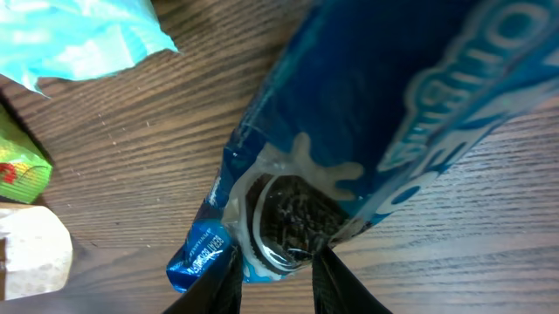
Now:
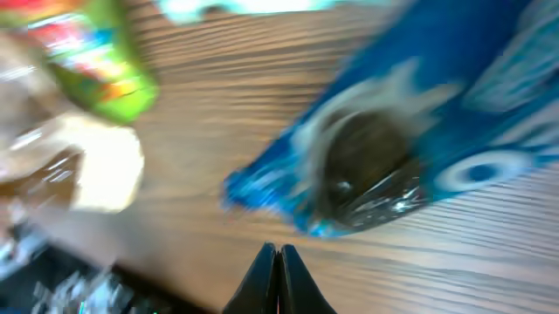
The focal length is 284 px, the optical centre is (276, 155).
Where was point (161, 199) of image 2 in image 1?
[102, 265]
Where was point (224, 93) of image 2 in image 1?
[116, 150]
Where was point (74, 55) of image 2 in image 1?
out of view
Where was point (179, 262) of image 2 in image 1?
out of view
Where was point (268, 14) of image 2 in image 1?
[124, 70]
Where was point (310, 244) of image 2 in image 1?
hidden
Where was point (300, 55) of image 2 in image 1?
[165, 101]
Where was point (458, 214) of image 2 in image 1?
hidden
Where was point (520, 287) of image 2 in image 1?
[429, 263]
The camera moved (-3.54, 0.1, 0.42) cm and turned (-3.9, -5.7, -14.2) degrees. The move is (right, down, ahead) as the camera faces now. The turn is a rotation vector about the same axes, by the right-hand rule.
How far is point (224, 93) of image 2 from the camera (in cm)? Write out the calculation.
Match in image 1: (116, 150)
Lens distortion: small
Corrected for the turn = (116, 150) rotated by (3.9, 5.7, 14.2) degrees = (158, 97)
Shift in x = 158 - 224 = -66 px
Pixels from centre = 158 - 276 = -118 px
Depth = (focal length * move right - pixels from centre * move ahead) / shift = (284 * (-3.54) - (-118) * 0.42) / (-66) = (-1005.36 - (-49.56)) / (-66) = -955.8 / (-66) = 14.5 cm
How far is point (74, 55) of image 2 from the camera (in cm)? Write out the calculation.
Match in image 1: out of view, so can't triangulate
Depth: about 13.8 cm
